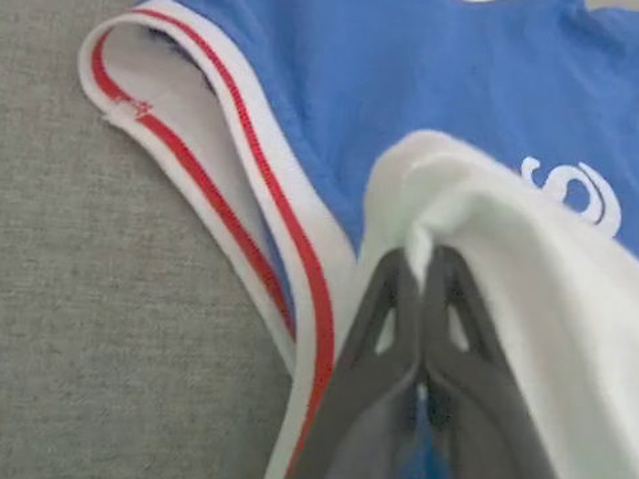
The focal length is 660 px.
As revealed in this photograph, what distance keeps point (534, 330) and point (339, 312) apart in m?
0.07

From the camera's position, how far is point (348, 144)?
19.0cm

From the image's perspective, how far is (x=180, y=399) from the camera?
0.494 feet

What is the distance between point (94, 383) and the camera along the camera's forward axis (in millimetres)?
147

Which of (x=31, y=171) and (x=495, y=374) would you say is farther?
(x=31, y=171)

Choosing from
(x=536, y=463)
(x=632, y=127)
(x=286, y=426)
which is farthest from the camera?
(x=632, y=127)

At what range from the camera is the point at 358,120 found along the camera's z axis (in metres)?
0.20

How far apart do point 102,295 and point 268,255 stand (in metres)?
0.04

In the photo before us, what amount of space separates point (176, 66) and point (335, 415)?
141mm

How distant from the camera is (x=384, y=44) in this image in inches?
8.35

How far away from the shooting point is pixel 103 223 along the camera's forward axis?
0.16 metres

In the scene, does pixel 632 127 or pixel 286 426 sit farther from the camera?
pixel 632 127

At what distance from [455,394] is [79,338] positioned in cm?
9.9

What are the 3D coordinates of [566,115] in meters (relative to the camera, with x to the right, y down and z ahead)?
(0.093, -0.048, 0.237)

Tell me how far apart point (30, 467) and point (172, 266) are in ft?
0.17

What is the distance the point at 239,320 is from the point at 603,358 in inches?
3.63

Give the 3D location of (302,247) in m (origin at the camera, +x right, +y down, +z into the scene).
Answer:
(-0.004, 0.002, 0.165)

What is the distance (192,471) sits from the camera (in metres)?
0.14

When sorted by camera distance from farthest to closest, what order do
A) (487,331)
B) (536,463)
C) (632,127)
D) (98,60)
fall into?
(632,127)
(98,60)
(487,331)
(536,463)

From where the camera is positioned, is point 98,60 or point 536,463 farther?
point 98,60

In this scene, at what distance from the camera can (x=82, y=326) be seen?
0.15 meters

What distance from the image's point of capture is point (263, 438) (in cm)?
15.3

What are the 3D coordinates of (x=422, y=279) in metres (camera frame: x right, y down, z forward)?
(0.016, 0.006, 0.098)
